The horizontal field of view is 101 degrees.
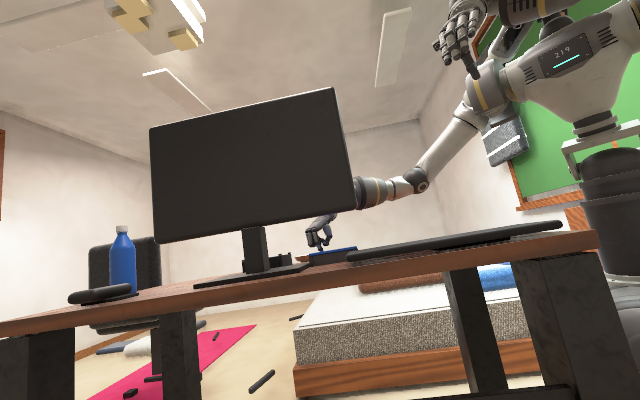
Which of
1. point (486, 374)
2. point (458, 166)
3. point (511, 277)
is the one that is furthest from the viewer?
point (458, 166)

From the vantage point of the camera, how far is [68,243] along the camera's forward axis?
10.221 ft

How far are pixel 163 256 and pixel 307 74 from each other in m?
3.901

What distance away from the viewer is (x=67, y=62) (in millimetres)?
2278

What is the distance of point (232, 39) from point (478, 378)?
9.210ft

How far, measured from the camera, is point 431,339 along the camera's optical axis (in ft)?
4.682

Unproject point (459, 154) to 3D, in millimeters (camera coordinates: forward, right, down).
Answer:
(3298, 1747, -570)

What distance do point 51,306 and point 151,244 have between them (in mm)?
2353

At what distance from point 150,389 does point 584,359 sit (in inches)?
94.39

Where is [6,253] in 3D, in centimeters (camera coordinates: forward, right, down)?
(254.7, -303.3, 51.8)

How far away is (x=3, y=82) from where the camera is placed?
2.376 m

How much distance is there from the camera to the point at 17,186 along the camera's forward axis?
2729 mm

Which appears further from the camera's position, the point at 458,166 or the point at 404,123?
the point at 404,123

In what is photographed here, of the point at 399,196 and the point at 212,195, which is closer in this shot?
the point at 212,195

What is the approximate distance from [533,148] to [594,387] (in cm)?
205.9

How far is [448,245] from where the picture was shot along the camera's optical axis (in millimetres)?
521

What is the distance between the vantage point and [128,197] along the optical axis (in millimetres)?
4095

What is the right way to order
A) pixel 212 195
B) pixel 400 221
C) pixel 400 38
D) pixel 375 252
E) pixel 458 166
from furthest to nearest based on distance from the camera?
pixel 400 221 → pixel 458 166 → pixel 400 38 → pixel 212 195 → pixel 375 252

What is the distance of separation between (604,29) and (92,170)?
4.788 m

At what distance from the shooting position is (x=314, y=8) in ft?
7.071

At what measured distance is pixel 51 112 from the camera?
2876 mm

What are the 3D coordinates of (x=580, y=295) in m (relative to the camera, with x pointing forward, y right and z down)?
(0.468, 0.463, 0.170)

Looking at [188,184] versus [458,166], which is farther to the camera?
[458,166]
